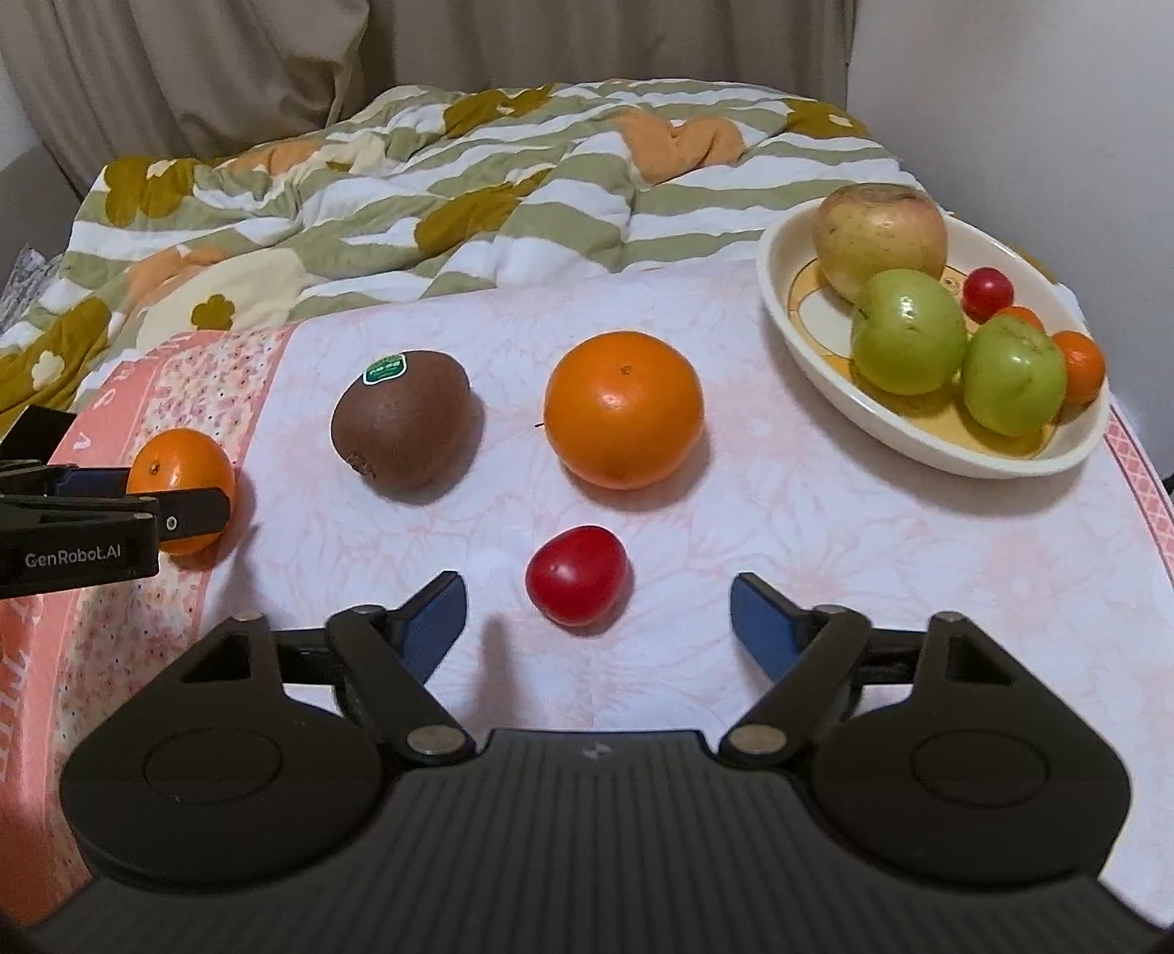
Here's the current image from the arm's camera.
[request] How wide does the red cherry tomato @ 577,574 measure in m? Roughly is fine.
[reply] 0.03m
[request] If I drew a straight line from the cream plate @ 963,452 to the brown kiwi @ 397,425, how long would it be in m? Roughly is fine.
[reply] 0.21m
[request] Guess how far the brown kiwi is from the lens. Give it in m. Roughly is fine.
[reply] 0.20m
